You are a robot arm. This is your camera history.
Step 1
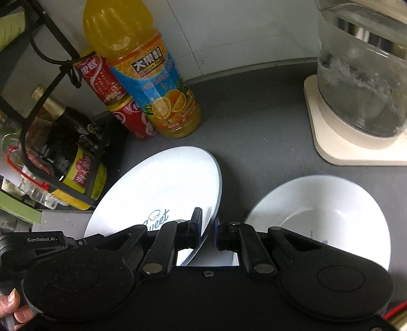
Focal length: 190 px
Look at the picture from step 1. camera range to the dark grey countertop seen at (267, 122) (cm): 26.7
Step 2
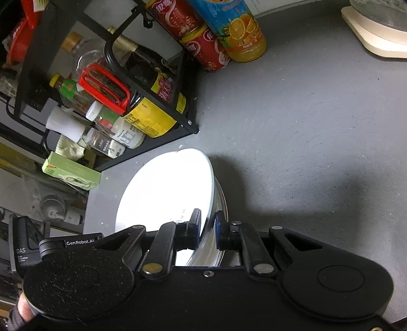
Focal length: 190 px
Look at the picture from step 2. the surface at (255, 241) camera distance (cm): 7.6
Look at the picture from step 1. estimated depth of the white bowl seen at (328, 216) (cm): 17.2
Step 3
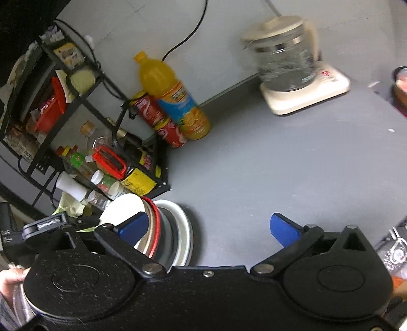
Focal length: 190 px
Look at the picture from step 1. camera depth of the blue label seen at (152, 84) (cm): 20.7
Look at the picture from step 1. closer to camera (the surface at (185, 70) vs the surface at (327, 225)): surface at (327, 225)
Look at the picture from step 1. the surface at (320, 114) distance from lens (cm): 21.4
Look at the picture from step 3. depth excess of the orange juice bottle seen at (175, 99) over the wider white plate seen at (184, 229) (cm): 7.9
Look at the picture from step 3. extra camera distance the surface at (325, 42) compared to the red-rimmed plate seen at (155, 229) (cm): 8.7
